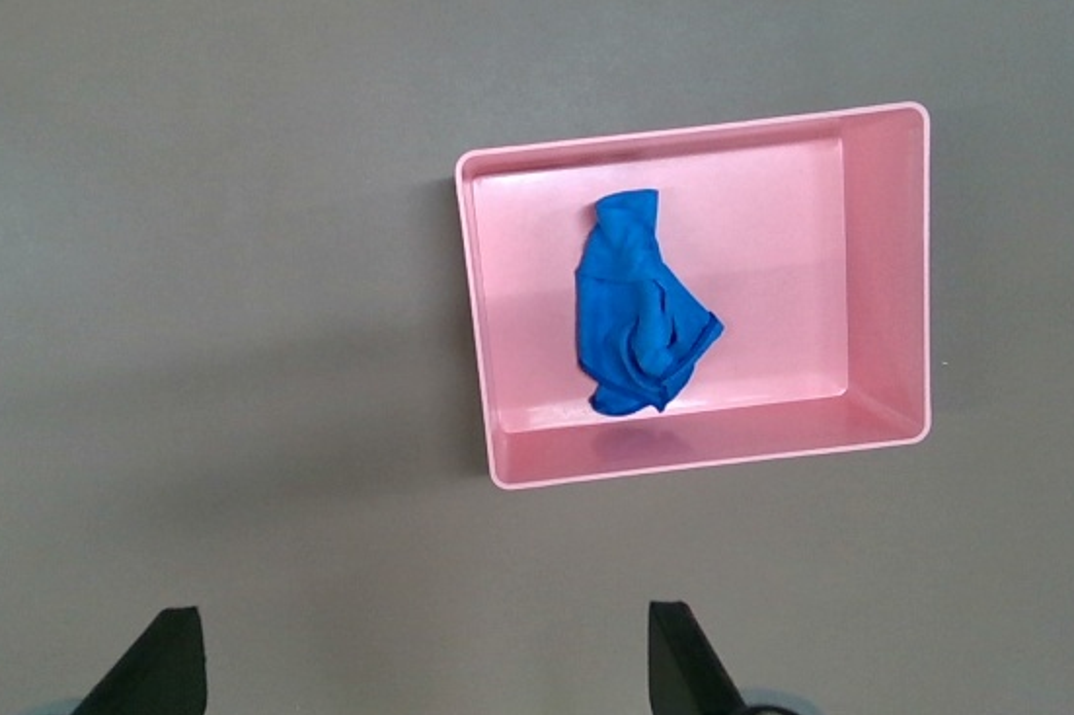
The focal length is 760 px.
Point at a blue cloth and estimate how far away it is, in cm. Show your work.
Location: (642, 332)
Opposite edges: (634, 192), (658, 409)
Apparent size = √((658 − 634)² + (409 − 192)²) = 218 px
Actual size ≈ 17.5 cm
Depth = focal length × actual size / apparent size = 760 × 17.5 / 218 = 61.0 cm
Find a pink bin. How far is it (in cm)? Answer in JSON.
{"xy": [794, 215], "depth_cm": 61.2}
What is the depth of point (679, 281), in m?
0.606
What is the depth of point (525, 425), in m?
0.646
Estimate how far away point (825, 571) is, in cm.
67.1
